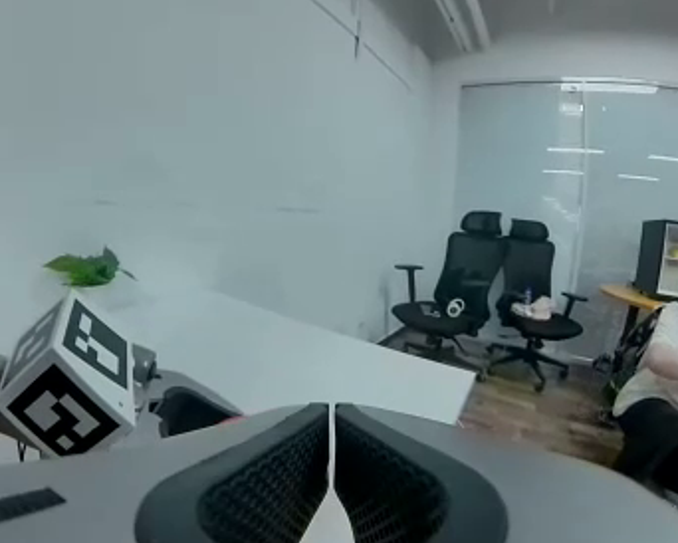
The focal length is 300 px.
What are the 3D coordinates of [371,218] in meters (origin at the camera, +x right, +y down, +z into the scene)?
(0.206, -0.331, 1.859)

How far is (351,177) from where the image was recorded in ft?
5.350

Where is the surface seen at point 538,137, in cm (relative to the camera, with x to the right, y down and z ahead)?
(163.9, -108.5, 204.3)

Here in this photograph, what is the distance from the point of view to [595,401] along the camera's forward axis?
1541 mm

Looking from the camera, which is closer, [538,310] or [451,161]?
[538,310]

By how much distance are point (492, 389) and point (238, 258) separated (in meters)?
1.730

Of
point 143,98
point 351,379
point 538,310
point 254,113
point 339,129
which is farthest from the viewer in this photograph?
point 538,310

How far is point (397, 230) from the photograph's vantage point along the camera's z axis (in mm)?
2177

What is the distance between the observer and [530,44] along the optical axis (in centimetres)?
188.2

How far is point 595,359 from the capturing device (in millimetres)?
1969

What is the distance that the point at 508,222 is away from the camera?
2301 mm

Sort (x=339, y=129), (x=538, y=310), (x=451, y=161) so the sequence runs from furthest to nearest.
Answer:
(x=451, y=161) > (x=538, y=310) > (x=339, y=129)

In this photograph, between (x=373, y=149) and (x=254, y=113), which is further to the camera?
(x=373, y=149)

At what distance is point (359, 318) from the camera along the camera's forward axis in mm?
1961

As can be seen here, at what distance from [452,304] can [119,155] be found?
1.984m

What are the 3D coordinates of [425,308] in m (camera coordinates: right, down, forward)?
(0.614, 0.266, 2.087)

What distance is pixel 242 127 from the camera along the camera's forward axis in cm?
103.3

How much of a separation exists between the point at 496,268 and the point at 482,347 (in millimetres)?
865

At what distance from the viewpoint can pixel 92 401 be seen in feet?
0.448

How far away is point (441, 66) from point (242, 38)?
7.053 feet

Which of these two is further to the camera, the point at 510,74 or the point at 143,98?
the point at 510,74

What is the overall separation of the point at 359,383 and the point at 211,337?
0.361 meters

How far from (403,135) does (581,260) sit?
1.741 metres
